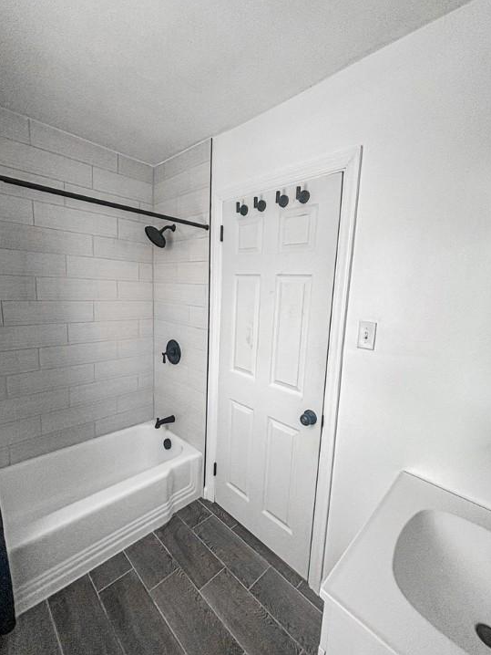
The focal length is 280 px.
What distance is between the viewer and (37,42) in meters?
1.10

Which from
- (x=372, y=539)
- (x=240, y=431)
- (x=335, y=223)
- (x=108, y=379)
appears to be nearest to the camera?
(x=372, y=539)

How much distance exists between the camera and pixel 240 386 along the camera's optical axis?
174 centimetres

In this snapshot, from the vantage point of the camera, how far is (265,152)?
147cm

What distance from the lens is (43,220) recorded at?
1.73 m

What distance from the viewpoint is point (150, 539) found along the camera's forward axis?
1.70 m

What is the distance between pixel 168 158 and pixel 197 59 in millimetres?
992

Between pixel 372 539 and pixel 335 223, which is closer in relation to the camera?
pixel 372 539

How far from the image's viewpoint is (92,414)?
2082 millimetres

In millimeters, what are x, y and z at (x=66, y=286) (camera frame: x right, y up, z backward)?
(-1192, 270, -1848)

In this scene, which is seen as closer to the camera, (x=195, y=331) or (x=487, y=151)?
(x=487, y=151)

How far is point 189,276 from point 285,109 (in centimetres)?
111

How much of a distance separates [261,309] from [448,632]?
129cm

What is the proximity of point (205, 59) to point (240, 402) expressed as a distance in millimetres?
1692

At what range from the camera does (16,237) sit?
1.65m

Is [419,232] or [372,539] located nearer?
[372,539]

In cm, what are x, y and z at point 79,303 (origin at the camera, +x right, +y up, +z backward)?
(-115, 17, -192)

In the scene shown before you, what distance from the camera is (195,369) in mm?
2018

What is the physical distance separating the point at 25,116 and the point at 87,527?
92.1 inches

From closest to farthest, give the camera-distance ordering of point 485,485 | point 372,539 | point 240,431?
point 372,539, point 485,485, point 240,431

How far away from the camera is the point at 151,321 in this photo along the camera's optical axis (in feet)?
7.69

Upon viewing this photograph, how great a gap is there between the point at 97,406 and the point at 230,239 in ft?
5.17

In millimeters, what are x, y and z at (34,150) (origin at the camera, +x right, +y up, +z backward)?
(-1270, 1066, -1672)
